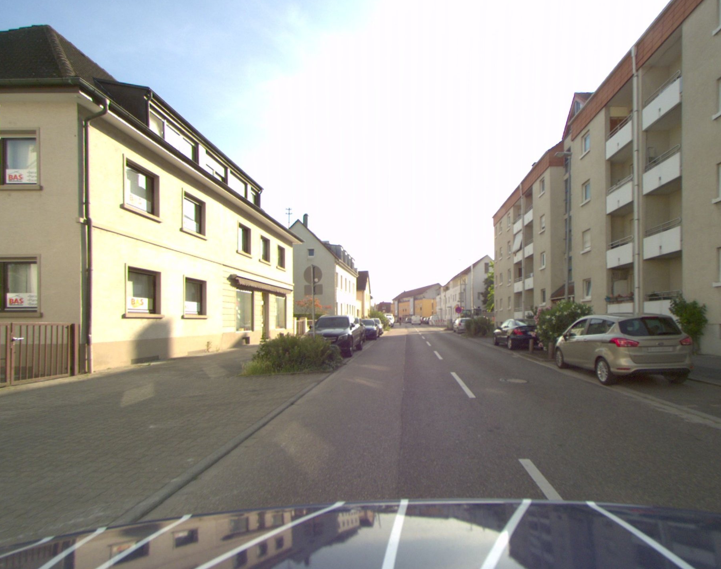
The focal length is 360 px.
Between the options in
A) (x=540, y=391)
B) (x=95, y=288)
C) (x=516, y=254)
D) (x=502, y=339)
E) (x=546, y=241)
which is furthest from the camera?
(x=516, y=254)

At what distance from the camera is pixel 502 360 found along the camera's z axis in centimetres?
1325

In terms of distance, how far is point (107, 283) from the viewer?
1095cm

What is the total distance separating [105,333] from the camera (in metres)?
10.7

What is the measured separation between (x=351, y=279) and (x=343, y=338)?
36.6 metres

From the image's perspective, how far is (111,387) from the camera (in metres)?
9.00

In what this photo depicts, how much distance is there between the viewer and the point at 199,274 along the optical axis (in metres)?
15.1

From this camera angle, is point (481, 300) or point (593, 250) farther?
point (481, 300)

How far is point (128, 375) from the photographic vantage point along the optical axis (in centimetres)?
1055

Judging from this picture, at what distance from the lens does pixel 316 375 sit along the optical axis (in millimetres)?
9944

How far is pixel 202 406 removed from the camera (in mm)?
6968

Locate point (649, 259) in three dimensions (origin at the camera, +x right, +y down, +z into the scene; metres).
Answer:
(12.14, -1.08, 13.90)

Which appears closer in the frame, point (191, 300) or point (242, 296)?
point (191, 300)

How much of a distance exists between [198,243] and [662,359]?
1537 cm

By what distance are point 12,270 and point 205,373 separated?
5.51 metres

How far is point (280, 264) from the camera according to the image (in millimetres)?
24952

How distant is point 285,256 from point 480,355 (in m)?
15.0

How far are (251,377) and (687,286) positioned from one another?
1495cm

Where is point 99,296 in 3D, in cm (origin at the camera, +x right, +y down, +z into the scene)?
(-683, 38, 1067)

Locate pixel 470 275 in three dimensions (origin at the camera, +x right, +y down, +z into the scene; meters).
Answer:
(21.51, -1.59, 67.96)

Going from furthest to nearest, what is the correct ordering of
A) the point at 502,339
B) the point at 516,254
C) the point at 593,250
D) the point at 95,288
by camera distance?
1. the point at 516,254
2. the point at 593,250
3. the point at 502,339
4. the point at 95,288

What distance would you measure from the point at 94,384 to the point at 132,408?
10.5 feet
